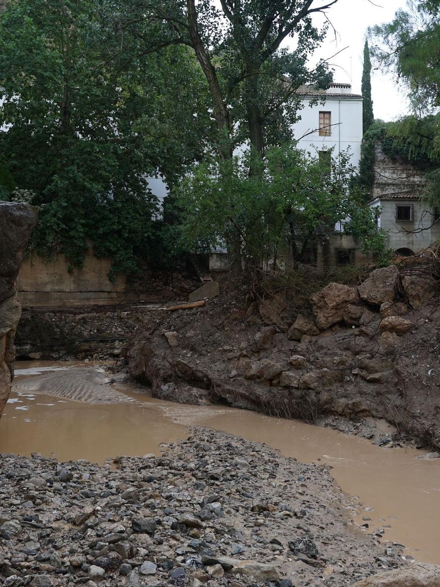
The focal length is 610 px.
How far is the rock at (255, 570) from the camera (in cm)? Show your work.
Edges: (234, 565), (280, 576)
Real span ≈ 31.2 cm
Span in pixels = √((280 − 234)² + (576 − 565)²) = 47 px
Distance from the camera = focal length × real span / span in pixels = 610 × 31.2 / 47 = 404.9 cm
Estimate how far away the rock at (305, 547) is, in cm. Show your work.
Edges: (288, 542), (318, 552)
Real span ≈ 24.2 cm
Span in pixels = √((318 − 288)² + (552 − 542)²) = 32 px
Distance from the camera = focal length × real span / span in pixels = 610 × 24.2 / 32 = 461.3 cm
